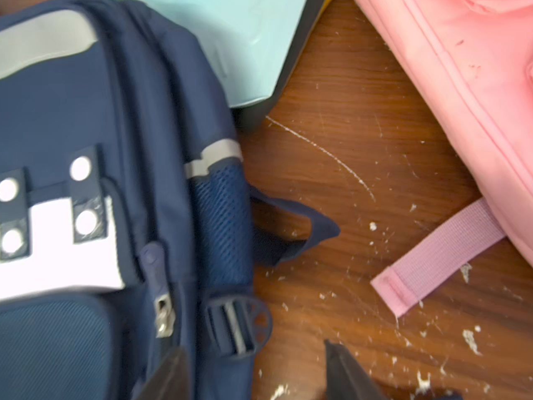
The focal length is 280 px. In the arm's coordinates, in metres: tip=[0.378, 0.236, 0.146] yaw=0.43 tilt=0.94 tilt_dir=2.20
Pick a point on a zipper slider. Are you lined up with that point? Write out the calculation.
Zipper slider: at (152, 252)
Where the gripper would land if lowered vertically: (280, 352)
Gap right in the picture: about -0.053 m
Gap up in the picture: about 0.044 m
Picture right, in the arm's axes = (cos(yaw), sin(yaw)) = (cos(0.43), sin(0.43)) = (0.909, 0.417)
Picture up, in the arm's axes = (-sin(yaw), cos(yaw)) = (-0.417, 0.909)
Move = gap right * picture right + gap up * picture up = -0.053 * (0.909, 0.417) + 0.044 * (-0.417, 0.909) = (-0.067, 0.018) m
Target = tip + move = (0.378, 0.236) + (-0.067, 0.018) = (0.311, 0.254) m
Length of the move = sqrt((-0.067)^2 + 0.018^2) = 0.069 m
Lined up (within 0.02 m)? 0.069 >= 0.02, so no
